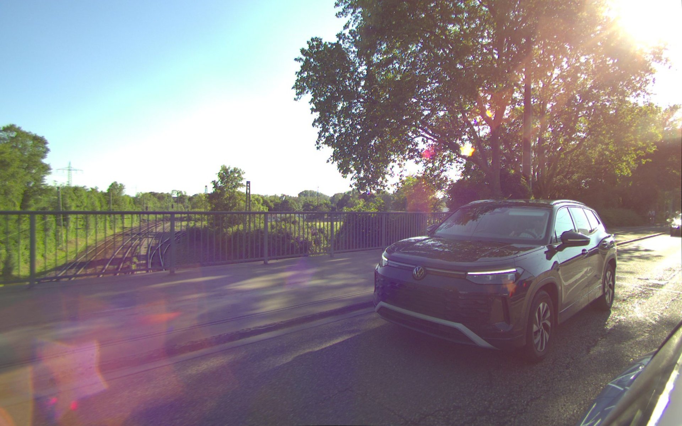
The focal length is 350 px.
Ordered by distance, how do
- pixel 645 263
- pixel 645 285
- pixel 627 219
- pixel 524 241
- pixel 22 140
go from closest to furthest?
1. pixel 524 241
2. pixel 645 285
3. pixel 645 263
4. pixel 627 219
5. pixel 22 140

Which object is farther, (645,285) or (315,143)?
(315,143)

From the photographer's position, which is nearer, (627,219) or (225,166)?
(627,219)

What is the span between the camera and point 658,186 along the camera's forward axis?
39223 mm

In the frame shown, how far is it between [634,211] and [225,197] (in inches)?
2153

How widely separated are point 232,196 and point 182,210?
177 ft

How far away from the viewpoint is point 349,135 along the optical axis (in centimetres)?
1632

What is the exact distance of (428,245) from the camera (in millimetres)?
4110

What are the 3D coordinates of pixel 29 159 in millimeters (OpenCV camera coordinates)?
(-45429, -7060, 52208)

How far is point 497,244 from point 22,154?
67.6 metres

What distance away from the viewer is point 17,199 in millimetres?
52689

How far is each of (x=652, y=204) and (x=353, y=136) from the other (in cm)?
4552

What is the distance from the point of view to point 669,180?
127 feet

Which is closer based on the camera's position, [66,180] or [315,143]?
[315,143]

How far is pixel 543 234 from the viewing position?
4696mm

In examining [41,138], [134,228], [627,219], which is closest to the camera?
[134,228]

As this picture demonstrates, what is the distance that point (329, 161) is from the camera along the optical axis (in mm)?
17436

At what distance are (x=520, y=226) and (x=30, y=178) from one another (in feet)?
205

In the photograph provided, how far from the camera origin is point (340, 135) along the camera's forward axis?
56.3 feet

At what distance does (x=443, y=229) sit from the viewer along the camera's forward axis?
5177 mm

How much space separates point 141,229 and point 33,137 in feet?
208

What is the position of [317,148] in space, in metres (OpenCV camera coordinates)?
(-0.90, -2.79, 16.80)

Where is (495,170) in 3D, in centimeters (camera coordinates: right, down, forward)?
(877, -205, 1947)
